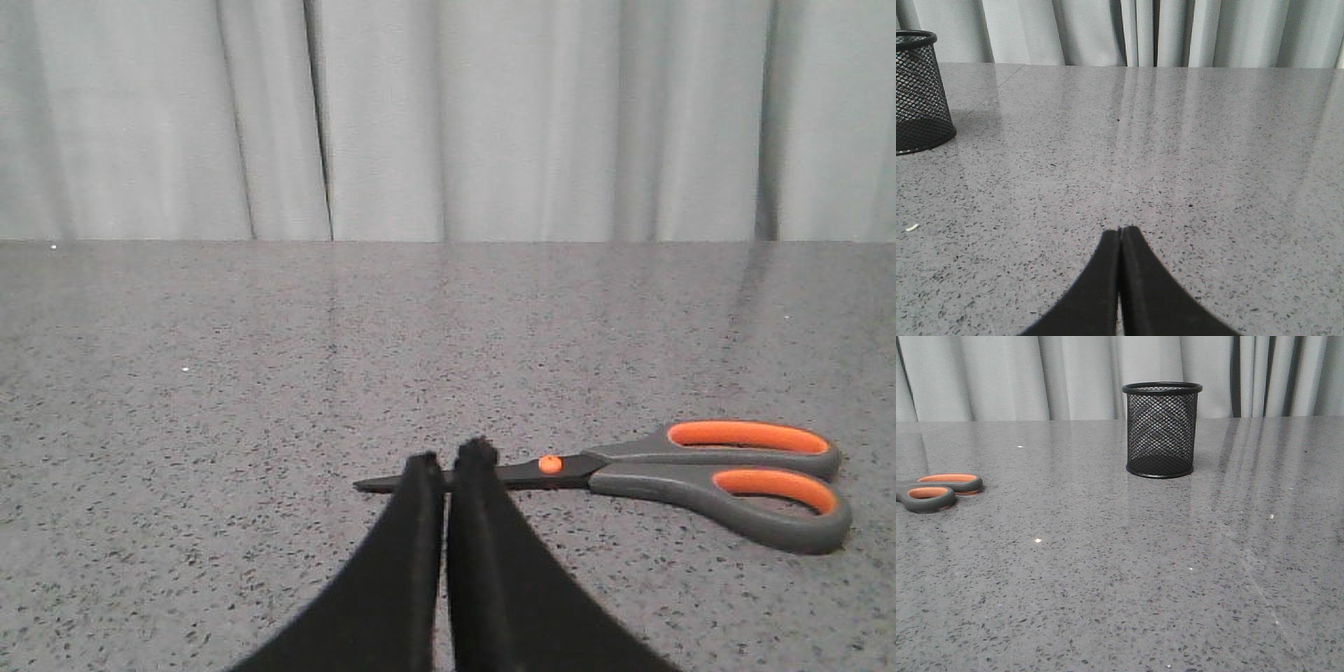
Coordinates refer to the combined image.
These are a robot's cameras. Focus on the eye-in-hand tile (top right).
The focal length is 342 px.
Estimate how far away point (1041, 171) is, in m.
0.29
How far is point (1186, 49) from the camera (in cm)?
65.6
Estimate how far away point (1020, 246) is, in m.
0.21
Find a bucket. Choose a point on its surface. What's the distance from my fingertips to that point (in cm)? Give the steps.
Where the fingertips would meet: pixel (1124, 253), depth ~ 11.7 cm
Bucket: pixel (920, 91), depth ~ 30.6 cm
Forward = object depth - fingertip depth = 30.6 - 11.7 = 18.9 cm
Right of the fingertips ~ -17.9 cm
Down from the fingertips ~ -9.3 cm
Total distance = sqrt(forward**2 + right**2 + down**2) = sqrt(18.9**2 + (-17.9)**2 + (-9.3)**2) = 27.6 cm
